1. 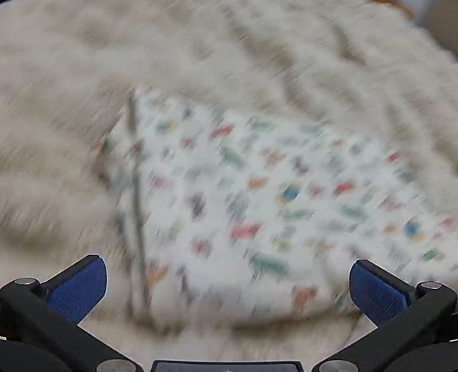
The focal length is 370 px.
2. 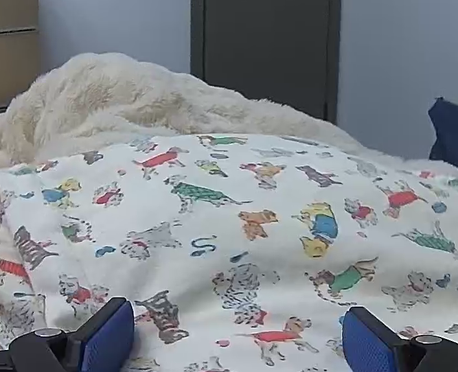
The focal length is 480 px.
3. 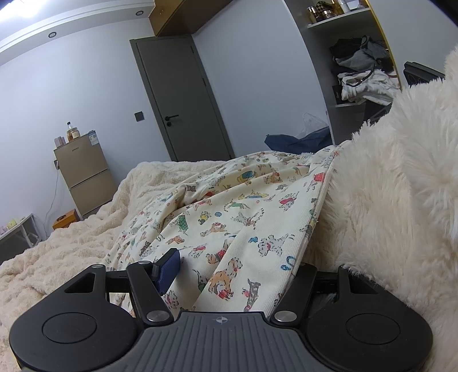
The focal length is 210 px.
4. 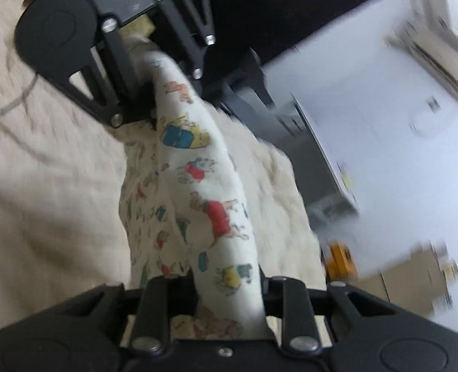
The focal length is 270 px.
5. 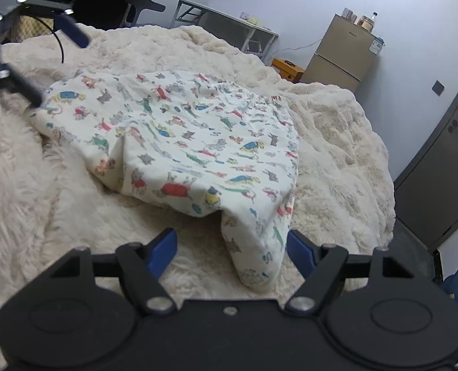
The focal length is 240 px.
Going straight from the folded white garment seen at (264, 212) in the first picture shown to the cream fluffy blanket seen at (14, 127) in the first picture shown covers 209mm.
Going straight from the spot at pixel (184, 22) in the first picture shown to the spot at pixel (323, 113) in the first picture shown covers 243mm.
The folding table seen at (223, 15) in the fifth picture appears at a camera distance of 1604mm.
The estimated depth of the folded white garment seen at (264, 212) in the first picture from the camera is 275mm.
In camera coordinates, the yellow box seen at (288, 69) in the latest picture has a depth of 1581mm.
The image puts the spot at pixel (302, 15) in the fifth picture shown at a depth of 1625mm.
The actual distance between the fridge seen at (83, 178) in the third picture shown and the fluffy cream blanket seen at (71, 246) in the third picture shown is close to 904mm.
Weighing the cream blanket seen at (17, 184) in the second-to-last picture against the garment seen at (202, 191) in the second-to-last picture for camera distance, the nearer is the garment.
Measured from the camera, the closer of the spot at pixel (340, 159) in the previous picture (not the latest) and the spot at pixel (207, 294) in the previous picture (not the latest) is the spot at pixel (207, 294) in the previous picture (not the latest).
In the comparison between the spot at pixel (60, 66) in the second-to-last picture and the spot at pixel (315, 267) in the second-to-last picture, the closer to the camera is the spot at pixel (60, 66) in the second-to-last picture.
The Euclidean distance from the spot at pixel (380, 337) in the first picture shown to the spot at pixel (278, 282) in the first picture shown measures 149mm.
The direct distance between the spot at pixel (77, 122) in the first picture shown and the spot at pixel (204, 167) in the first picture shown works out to 119mm.
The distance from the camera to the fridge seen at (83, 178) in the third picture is 1370mm.
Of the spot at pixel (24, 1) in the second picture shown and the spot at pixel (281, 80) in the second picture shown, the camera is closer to the spot at pixel (24, 1) in the second picture shown.
